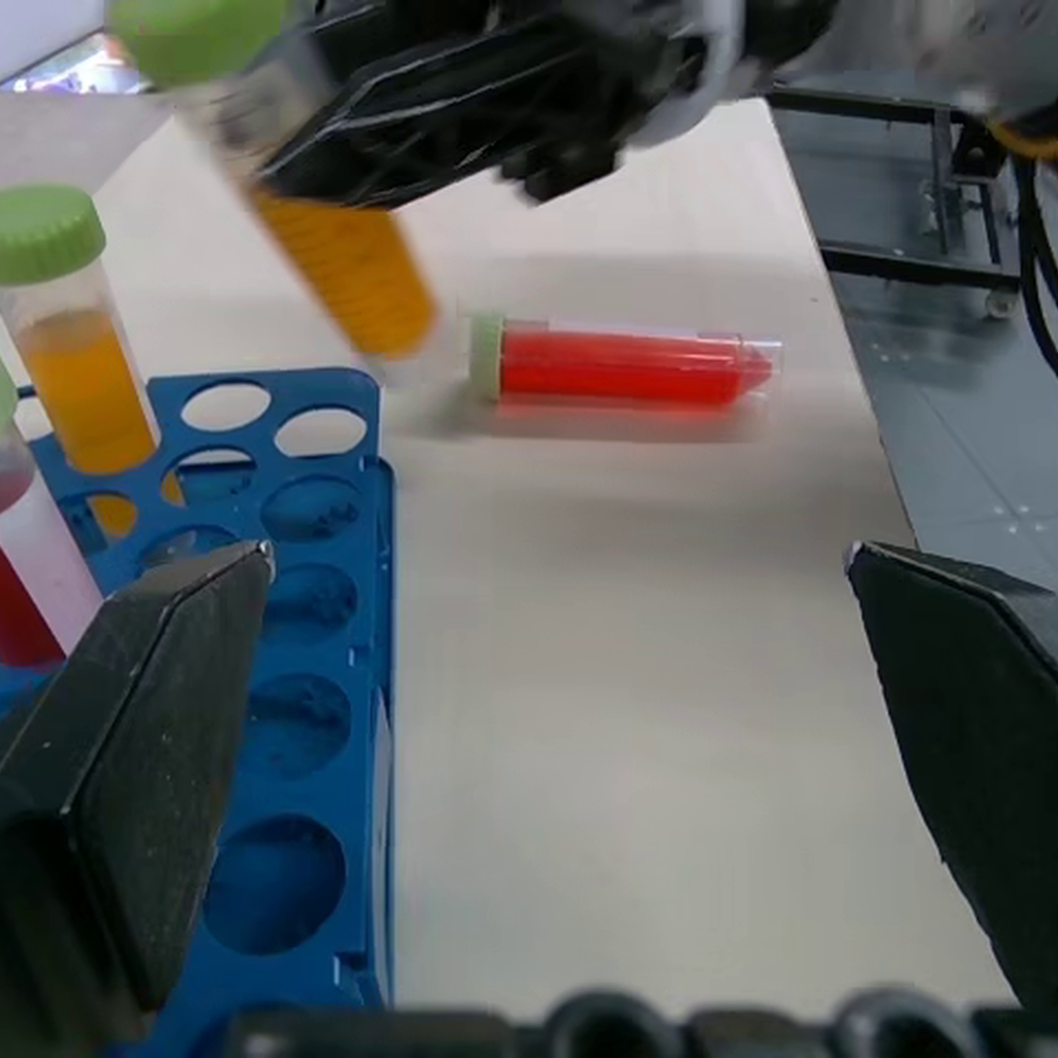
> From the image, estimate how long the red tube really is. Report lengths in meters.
I'd guess 0.113 m.
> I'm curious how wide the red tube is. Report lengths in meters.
Probably around 0.028 m.
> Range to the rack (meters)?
0.199 m or so.
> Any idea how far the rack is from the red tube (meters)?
approx 0.189 m
